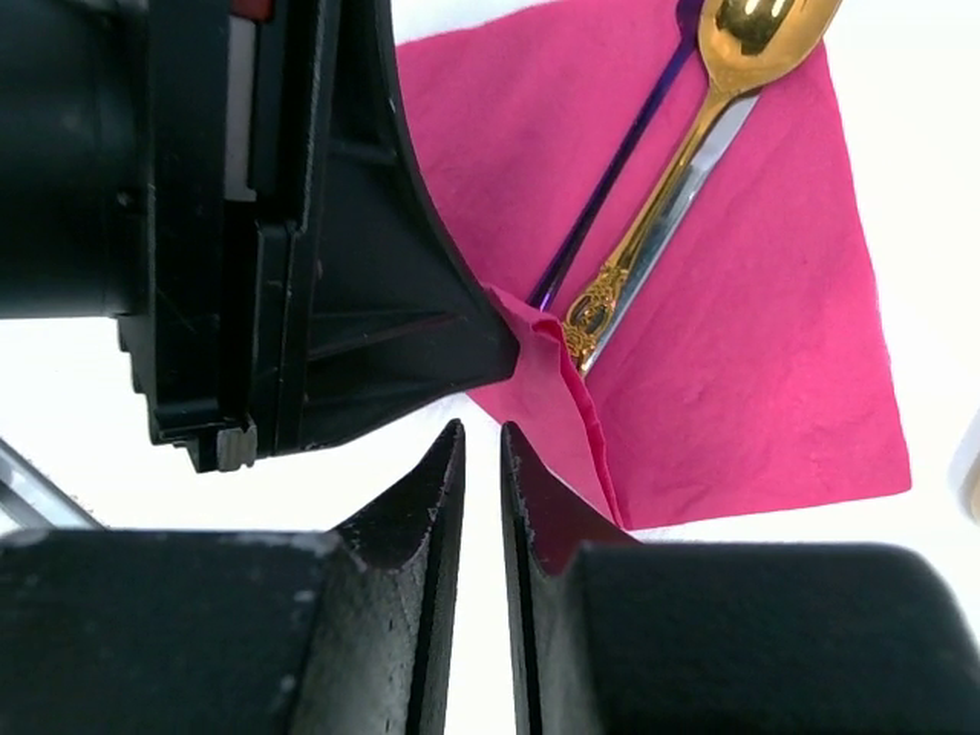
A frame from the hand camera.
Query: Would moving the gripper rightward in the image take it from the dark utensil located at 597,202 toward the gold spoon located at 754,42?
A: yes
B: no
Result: A
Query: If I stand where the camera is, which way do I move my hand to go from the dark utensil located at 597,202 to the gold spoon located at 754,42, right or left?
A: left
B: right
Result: B
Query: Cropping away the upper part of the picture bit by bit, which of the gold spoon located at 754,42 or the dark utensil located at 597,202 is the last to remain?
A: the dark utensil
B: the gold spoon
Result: A
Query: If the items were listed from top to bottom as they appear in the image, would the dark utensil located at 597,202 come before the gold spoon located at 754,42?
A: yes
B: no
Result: B
